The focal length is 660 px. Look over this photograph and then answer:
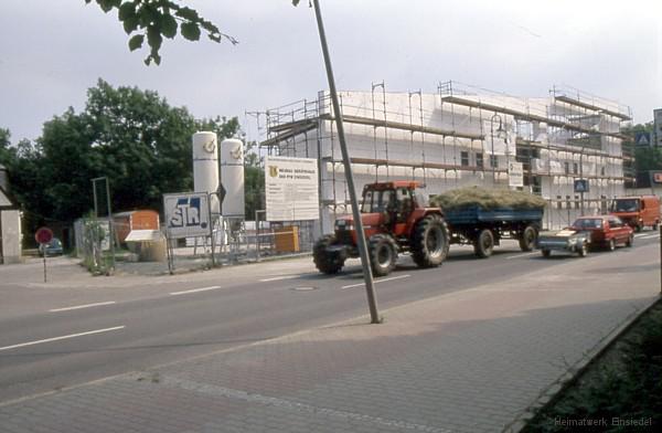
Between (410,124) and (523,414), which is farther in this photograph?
(410,124)

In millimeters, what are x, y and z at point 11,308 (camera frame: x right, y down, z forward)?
(-7682, 2216, 15805)

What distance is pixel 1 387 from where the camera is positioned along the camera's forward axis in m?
7.49

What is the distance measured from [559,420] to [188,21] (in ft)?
12.8

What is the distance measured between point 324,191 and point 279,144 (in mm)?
6582

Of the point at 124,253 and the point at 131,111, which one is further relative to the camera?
the point at 131,111

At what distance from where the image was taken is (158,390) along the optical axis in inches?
262

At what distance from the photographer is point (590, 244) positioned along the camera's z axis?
24891mm

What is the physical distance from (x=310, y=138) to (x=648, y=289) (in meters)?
27.0

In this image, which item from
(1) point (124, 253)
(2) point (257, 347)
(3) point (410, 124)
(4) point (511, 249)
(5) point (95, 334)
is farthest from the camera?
(3) point (410, 124)

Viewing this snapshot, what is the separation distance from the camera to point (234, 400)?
616cm

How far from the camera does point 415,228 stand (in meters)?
20.4

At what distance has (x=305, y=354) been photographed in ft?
26.6

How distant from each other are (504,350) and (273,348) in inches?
115

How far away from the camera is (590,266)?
61.5 feet

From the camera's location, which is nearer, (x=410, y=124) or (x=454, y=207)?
(x=454, y=207)

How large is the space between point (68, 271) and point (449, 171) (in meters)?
25.8

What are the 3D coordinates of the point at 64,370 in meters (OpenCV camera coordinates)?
(-3.35, 1.94, 8.27)

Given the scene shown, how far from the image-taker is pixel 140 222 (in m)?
38.9

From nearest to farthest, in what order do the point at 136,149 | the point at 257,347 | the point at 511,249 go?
the point at 257,347 → the point at 511,249 → the point at 136,149

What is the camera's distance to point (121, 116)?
51.1 meters

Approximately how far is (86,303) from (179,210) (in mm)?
9382

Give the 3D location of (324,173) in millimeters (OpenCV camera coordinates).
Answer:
(-341, -2385, 36906)
